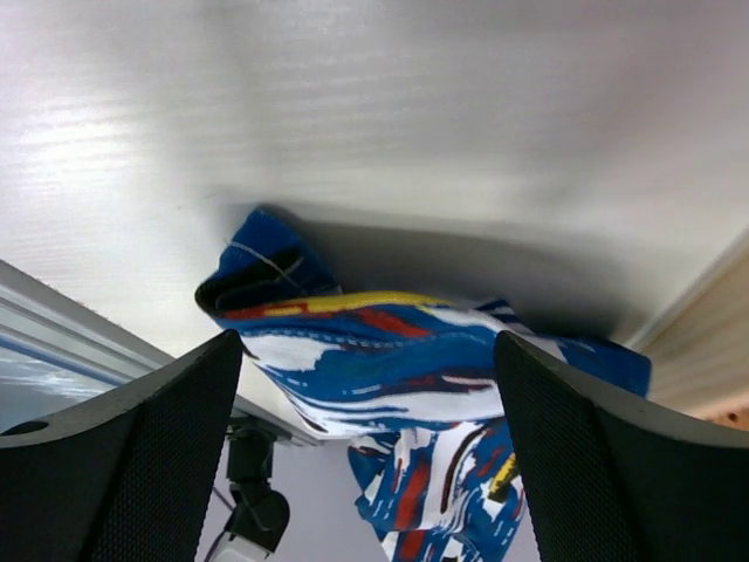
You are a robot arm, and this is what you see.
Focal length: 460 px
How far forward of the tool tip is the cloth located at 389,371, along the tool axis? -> 1.0 centimeters.
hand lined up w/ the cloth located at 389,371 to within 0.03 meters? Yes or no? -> No.
